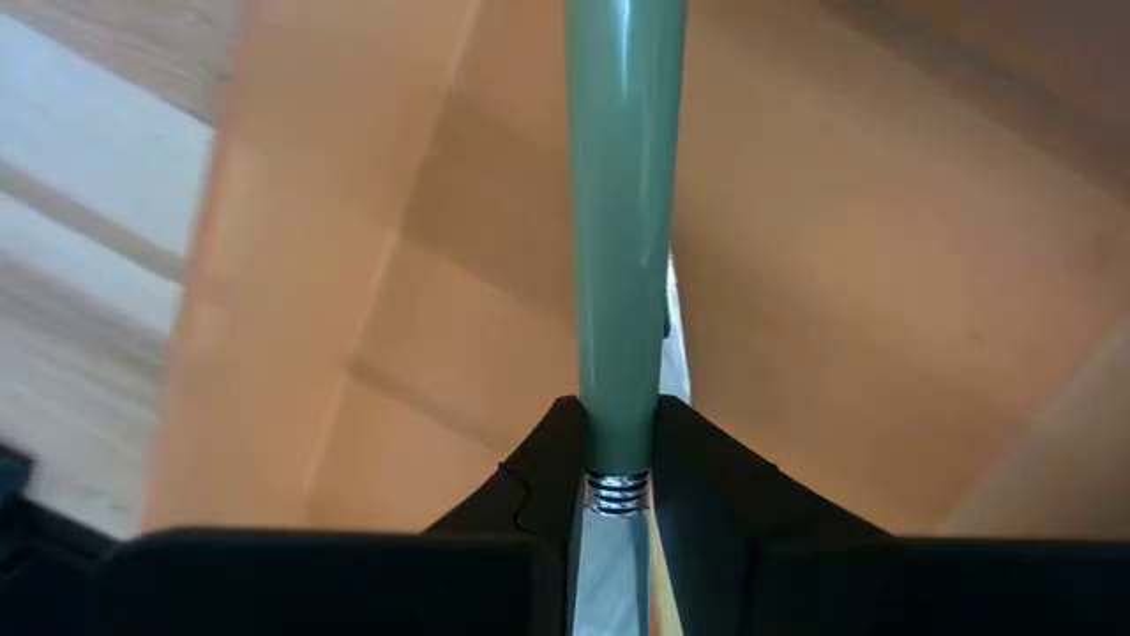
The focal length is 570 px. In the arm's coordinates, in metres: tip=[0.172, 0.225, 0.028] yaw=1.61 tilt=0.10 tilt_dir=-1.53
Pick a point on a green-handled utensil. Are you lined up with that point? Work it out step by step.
Green-handled utensil: pixel (624, 212)
Spot straight below the gripper: (620, 417)
Error right in the picture ≈ -0.001 m
Error up in the picture ≈ 0.042 m
Picture right, in the arm's axes = (cos(yaw), sin(yaw)) = (cos(1.61), sin(1.61)) = (-0.039, 0.999)
Picture up, in the arm's axes = (-sin(yaw), cos(yaw)) = (-0.999, -0.039)
Move = error right × picture right + error up × picture up = -0.001 × (-0.039, 0.999) + 0.042 × (-0.999, -0.039) = (-0.042, -0.003) m
New position = tip + move = (0.172, 0.225) + (-0.042, -0.003) = (0.130, 0.222) m
Distance to move = √((-0.042)² + (-0.003)²) = 0.042 m
Lined up (within 0.02 m)? 0.042 ≥ 0.02, so no
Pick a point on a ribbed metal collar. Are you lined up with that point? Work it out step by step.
Ribbed metal collar: pixel (613, 497)
Spot straight below the gripper: (620, 417)
Error right in the picture ≈ -0.001 m
Error up in the picture ≈ -0.007 m
Picture right, in the arm's axes = (cos(yaw), sin(yaw)) = (cos(1.61), sin(1.61)) = (-0.039, 0.999)
Picture up, in the arm's axes = (-sin(yaw), cos(yaw)) = (-0.999, -0.039)
Move = error right × picture right + error up × picture up = -0.001 × (-0.039, 0.999) + (-0.007) × (-0.999, -0.039) = (0.007, -0.001) m
New position = tip + move = (0.172, 0.225) + (0.007, -0.001) = (0.179, 0.224) m
Distance to move = √(0.007² + (-0.001)²) = 0.007 m
Lined up (within 0.02 m)? 0.007 < 0.02, so yes
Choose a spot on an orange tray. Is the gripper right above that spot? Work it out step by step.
Orange tray: pixel (352, 265)
Spot straight below the gripper: (620, 417)
Error right in the picture ≈ -0.069 m
Error up in the picture ≈ 0.018 m
Picture right, in the arm's axes = (cos(yaw), sin(yaw)) = (cos(1.61), sin(1.61)) = (-0.039, 0.999)
Picture up, in the arm's axes = (-sin(yaw), cos(yaw)) = (-0.999, -0.039)
Move = error right × picture right + error up × picture up = -0.069 × (-0.039, 0.999) + 0.018 × (-0.999, -0.039) = (-0.015, -0.070) m
New position = tip + move = (0.172, 0.225) + (-0.015, -0.070) = (0.157, 0.155) m
Distance to move = √((-0.015)² + (-0.070)²) = 0.072 m
Lined up (within 0.02 m)? 0.072 ≥ 0.02, so no
